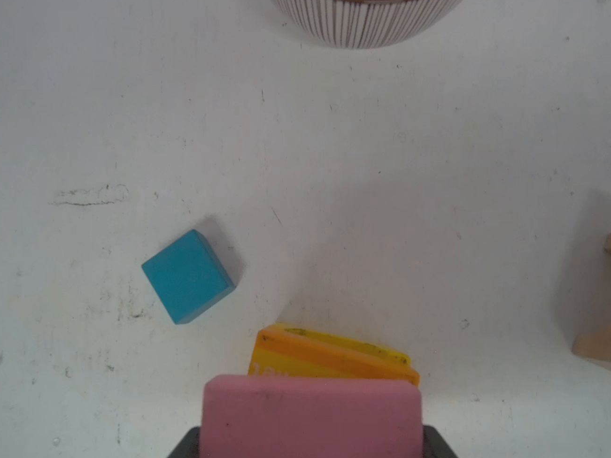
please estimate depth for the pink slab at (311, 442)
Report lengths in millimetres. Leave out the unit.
86
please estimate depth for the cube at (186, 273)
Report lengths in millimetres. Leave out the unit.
140
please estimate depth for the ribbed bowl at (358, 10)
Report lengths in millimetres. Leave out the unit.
108
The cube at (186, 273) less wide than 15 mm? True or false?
False
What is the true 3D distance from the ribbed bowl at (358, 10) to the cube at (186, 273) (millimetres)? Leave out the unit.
116
